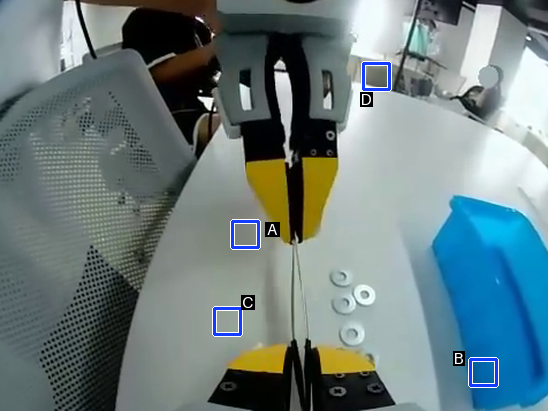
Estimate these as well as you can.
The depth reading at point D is 200.6 cm.
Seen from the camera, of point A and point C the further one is point A.
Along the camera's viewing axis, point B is 8.3 cm out.
